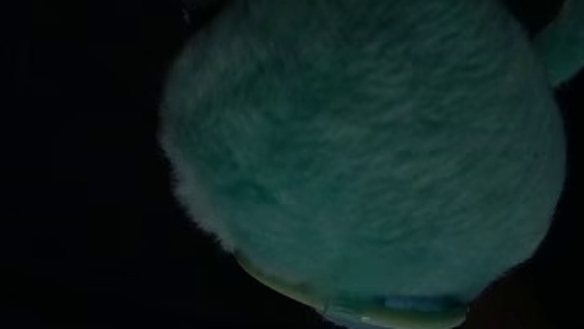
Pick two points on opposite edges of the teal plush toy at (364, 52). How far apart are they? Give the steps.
True span ≈ 4.8 cm
Opposite edges: (221, 13), (558, 105)
Apparent span = √((558 − 221)² + (105 − 13)²) = 349 px
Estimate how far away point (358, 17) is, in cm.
7.6
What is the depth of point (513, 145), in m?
0.085
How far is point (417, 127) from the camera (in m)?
0.077
